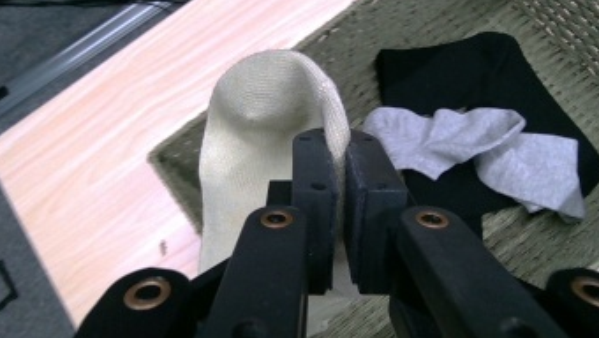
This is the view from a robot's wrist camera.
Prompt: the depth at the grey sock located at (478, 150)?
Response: 314 mm

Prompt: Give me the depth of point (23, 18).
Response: 1242 mm

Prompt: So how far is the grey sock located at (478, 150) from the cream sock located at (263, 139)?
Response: 229 mm

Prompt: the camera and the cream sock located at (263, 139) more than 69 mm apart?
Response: yes

